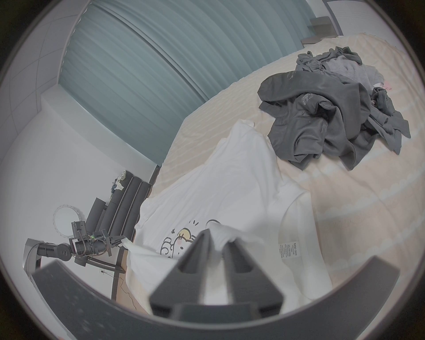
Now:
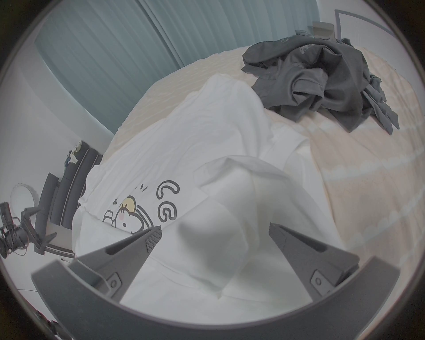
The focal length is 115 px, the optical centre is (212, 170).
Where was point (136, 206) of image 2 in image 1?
[191, 235]
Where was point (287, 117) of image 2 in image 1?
[296, 166]
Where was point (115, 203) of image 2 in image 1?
[173, 232]
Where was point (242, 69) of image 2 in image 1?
[260, 107]
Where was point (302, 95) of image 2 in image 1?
[302, 155]
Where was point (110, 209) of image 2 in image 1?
[169, 236]
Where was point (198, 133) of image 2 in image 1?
[230, 183]
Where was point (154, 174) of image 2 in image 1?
[202, 213]
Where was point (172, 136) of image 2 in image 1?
[211, 183]
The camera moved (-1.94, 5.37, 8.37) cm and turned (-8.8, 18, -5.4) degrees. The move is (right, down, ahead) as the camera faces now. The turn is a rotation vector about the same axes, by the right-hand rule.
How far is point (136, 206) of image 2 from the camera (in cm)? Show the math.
Same point in image 1: (191, 235)
Lens distortion: too large to triangulate
Depth by eye ≈ 16.6 cm
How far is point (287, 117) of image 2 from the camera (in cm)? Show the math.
Same point in image 1: (296, 166)
Lens distortion: too large to triangulate
Depth by eye ≈ 15.0 cm
